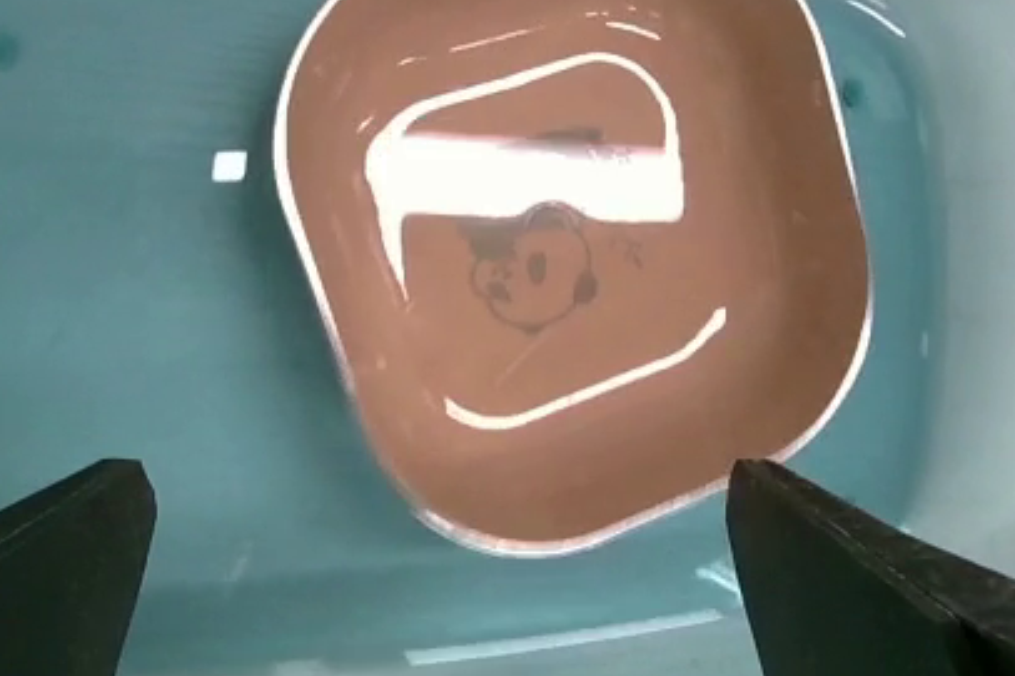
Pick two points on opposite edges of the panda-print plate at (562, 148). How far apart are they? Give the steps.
True span ≈ 13.6 cm
Edge pixels: (320, 306), (840, 132)
Span in the image = sqrt((840 - 320)^2 + (306 - 132)^2) = 548 px
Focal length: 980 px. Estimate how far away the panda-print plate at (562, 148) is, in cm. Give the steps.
Depth = focal length * true span / span in the image = 980 * 13.6 / 548 = 24.3 cm
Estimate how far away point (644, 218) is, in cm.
26.1
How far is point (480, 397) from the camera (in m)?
0.25
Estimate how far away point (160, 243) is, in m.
0.24
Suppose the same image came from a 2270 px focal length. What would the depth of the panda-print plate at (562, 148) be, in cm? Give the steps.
Depth = focal length * true span / span in the image = 2270 * 13.6 / 548 = 56.3 cm
